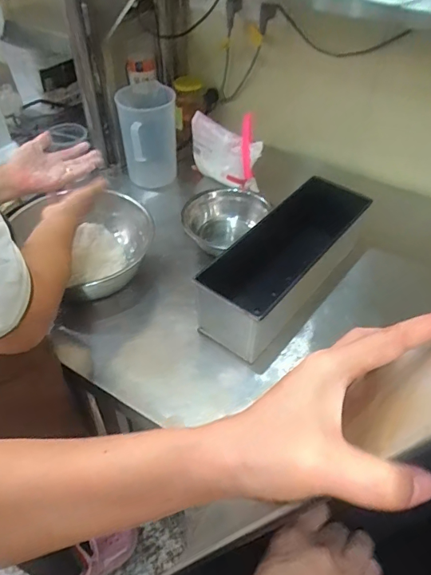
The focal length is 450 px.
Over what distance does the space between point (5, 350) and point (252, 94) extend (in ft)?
3.059

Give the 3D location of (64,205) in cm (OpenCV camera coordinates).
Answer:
(-23.4, -12.6, 69.1)

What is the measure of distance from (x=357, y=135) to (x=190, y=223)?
0.518 metres

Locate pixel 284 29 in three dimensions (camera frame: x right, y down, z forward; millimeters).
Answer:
(155, -580, 1008)

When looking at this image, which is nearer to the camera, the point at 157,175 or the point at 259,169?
the point at 157,175

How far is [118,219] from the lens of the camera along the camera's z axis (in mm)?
950

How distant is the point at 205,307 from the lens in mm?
786

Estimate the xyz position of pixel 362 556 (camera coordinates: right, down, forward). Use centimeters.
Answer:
(10.4, 18.9, 31.6)

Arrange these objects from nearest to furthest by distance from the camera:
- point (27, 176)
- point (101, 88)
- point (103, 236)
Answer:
point (27, 176)
point (103, 236)
point (101, 88)

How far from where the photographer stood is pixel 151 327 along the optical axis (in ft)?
2.606

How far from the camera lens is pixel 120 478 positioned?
9.93 inches

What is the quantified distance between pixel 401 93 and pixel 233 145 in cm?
42.4

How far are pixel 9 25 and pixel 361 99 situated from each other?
0.863m

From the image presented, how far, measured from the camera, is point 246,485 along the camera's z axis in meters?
0.229

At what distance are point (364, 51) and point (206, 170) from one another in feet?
1.443

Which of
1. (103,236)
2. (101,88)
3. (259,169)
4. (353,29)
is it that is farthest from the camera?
(259,169)

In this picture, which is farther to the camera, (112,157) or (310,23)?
(112,157)

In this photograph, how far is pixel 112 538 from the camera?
119.4 centimetres

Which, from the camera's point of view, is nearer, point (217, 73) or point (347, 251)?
point (347, 251)

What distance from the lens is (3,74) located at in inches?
50.03

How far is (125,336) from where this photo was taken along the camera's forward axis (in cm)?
80.3

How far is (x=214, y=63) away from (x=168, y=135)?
0.270m

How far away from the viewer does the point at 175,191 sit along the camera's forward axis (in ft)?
3.706
